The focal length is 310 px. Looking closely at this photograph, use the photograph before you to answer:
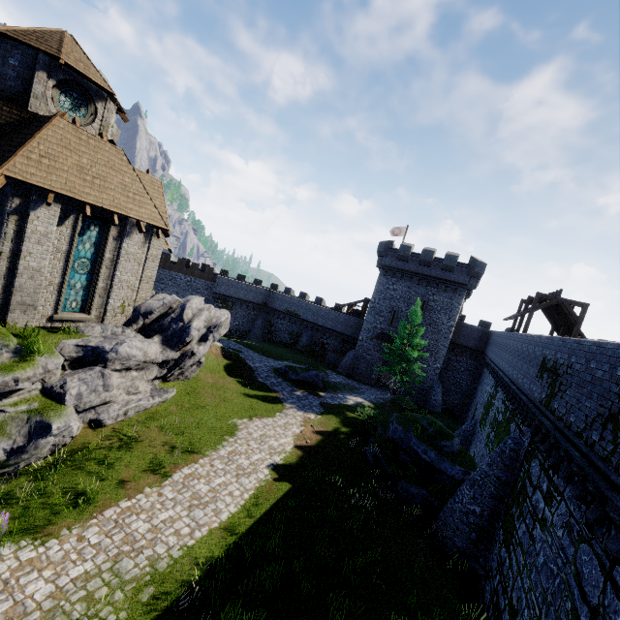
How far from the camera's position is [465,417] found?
35312 millimetres

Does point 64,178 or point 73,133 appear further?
point 73,133

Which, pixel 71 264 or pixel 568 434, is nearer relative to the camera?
pixel 568 434

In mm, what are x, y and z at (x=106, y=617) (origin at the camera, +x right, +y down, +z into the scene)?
(-5075, 7655, 7715)

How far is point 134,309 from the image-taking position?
17719 millimetres

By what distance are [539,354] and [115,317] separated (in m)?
20.3

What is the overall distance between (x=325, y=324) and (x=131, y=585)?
121 feet

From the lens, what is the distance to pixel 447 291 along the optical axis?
34.7 metres

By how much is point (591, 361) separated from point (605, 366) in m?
0.90

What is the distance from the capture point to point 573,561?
6934mm

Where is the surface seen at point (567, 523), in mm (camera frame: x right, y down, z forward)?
(6394, 5311, 7707)

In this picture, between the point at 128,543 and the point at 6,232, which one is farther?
the point at 6,232

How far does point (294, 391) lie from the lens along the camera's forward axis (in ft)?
87.8

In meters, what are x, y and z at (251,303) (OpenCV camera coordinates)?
(-9.09, -0.98, 48.09)

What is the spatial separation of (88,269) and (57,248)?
1.69 m

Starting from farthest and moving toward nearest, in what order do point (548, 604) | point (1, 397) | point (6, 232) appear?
1. point (6, 232)
2. point (1, 397)
3. point (548, 604)

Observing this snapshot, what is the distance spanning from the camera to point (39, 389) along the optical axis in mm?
12133

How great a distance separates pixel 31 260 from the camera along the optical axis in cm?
1270

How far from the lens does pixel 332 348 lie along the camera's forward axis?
44031 millimetres

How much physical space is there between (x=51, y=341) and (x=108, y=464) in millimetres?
5779

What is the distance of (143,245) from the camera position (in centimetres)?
1689

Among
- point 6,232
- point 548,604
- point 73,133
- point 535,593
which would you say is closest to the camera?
point 548,604

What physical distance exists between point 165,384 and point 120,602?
11572 millimetres
